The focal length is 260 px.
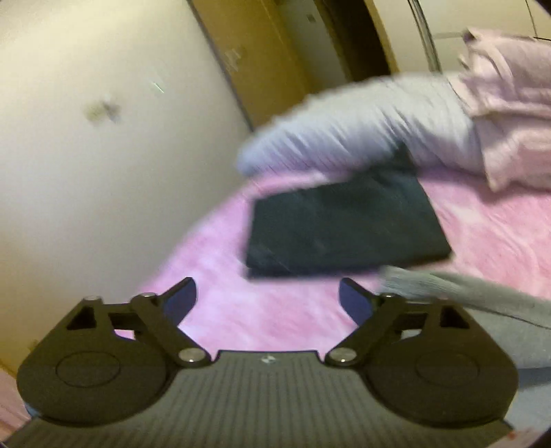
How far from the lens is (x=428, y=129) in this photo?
1.351ft

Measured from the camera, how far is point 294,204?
1.577 ft

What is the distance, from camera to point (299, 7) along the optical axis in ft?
7.115

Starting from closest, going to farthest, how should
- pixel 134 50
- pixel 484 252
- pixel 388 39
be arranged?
pixel 484 252 < pixel 134 50 < pixel 388 39

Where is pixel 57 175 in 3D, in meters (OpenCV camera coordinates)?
(-0.981, -0.197, 0.872)

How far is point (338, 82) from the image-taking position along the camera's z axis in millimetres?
2640

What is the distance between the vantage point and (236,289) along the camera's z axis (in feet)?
1.314

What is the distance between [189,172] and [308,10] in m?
2.365

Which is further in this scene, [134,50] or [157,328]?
[134,50]

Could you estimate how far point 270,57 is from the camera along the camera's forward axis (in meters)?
1.575

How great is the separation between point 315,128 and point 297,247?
329 mm

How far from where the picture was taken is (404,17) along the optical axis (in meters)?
1.173

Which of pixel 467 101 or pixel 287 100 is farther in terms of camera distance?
pixel 287 100

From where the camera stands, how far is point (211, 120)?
1.445 metres

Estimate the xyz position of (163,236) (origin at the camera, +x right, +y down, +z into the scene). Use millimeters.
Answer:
(-585, 99, 1331)

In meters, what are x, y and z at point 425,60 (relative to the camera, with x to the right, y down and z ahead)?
(1.106, -1.116, 1.304)

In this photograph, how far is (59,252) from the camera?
91.3 cm

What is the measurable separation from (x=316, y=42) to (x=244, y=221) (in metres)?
2.823

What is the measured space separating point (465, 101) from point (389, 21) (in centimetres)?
155.0

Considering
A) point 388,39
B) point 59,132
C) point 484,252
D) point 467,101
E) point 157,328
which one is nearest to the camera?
point 157,328

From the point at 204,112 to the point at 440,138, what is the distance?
132.1cm

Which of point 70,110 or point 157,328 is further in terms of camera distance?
point 70,110

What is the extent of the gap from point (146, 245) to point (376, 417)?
1.411 m
